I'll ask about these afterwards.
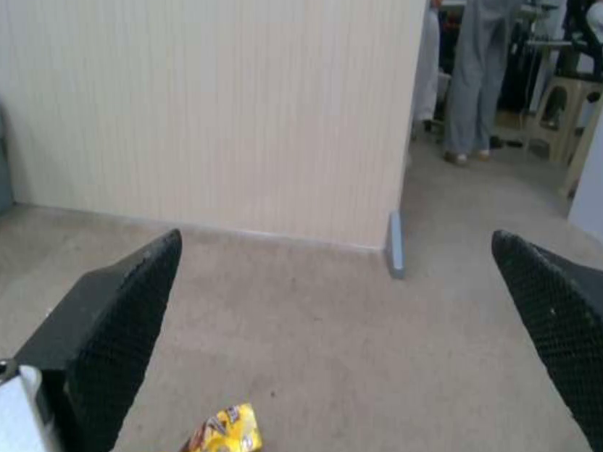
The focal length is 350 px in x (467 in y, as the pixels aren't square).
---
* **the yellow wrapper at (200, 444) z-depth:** 0.527 metres
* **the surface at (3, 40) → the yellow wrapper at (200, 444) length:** 1.087 metres
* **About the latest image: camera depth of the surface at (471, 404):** 0.667 metres
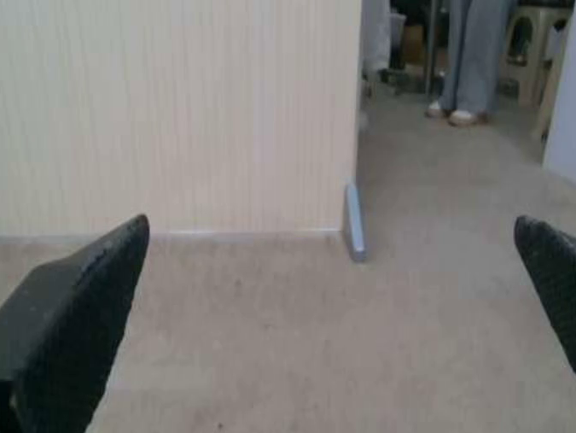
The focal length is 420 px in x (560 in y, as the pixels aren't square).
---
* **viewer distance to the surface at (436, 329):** 0.833 metres
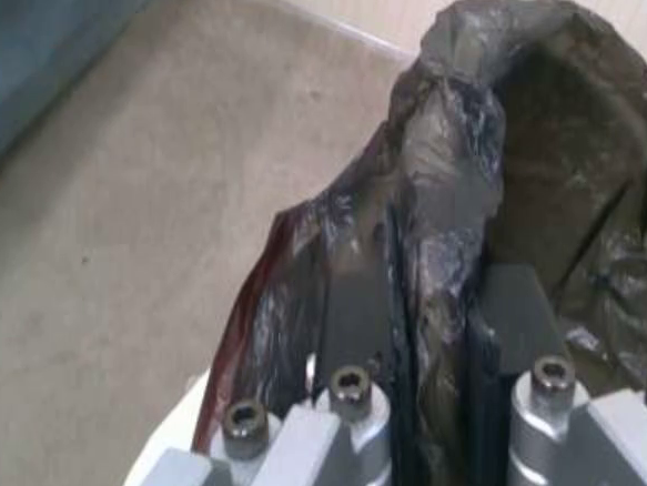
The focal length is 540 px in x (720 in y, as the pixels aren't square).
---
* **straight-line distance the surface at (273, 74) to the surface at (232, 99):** 0.089 metres
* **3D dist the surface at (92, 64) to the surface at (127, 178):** 0.186 metres
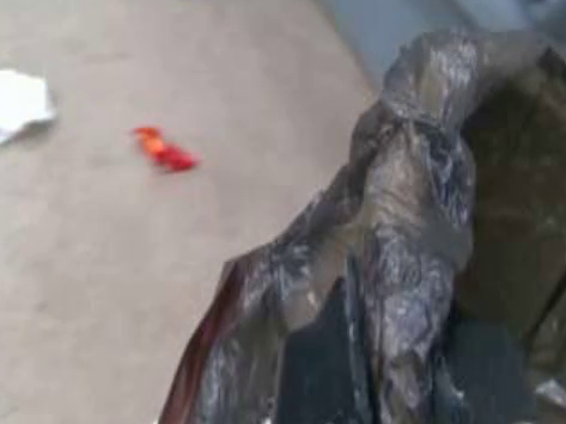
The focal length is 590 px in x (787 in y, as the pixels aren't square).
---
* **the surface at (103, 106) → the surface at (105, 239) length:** 0.157 metres
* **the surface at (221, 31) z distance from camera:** 0.823 metres
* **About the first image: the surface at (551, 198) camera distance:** 1.901 metres
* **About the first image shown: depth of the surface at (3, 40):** 1.034 metres
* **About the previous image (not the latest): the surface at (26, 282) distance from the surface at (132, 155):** 0.182 metres
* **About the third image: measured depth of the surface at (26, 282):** 0.575 metres
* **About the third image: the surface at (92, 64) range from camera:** 0.789 metres
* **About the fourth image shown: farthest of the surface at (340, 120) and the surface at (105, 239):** the surface at (340, 120)
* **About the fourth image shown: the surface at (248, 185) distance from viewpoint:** 0.671 metres
